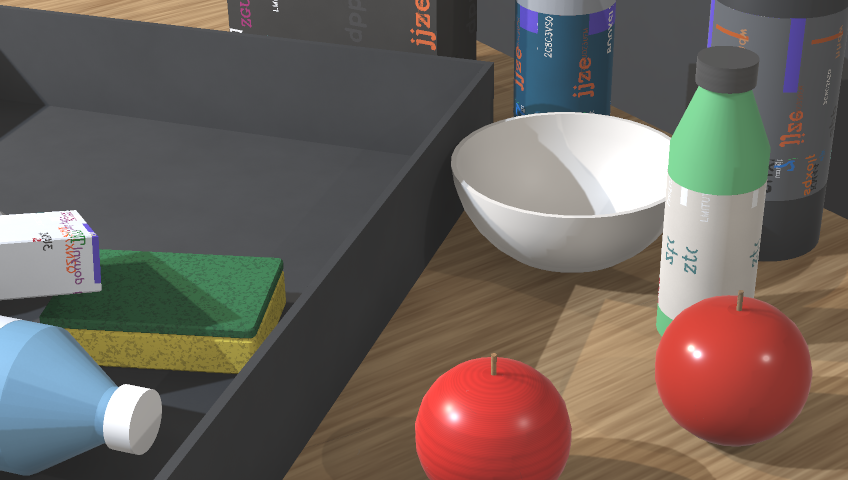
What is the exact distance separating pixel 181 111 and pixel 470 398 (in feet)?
1.514

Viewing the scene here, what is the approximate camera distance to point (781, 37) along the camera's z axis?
0.777 meters

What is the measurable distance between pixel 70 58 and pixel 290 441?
17.82 inches

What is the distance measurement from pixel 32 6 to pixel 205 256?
0.539 m

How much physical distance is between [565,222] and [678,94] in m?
0.536

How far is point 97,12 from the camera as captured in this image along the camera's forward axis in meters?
1.227

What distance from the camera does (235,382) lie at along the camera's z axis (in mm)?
613

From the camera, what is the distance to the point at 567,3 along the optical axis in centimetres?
92.2

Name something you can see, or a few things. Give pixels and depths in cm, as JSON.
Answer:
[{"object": "sponge", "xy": [174, 310], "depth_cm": 74.6}]

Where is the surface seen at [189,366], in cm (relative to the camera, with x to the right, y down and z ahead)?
(-12.1, 6.5, 74.5)

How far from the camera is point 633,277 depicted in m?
0.831

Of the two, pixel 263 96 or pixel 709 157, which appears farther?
pixel 263 96

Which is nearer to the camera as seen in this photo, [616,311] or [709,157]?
[709,157]

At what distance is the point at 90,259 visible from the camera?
70.5cm

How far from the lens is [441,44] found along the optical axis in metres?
0.950

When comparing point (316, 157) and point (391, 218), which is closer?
point (391, 218)

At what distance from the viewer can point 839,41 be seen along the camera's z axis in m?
0.791

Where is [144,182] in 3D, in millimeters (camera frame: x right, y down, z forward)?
(-182, -37, 939)
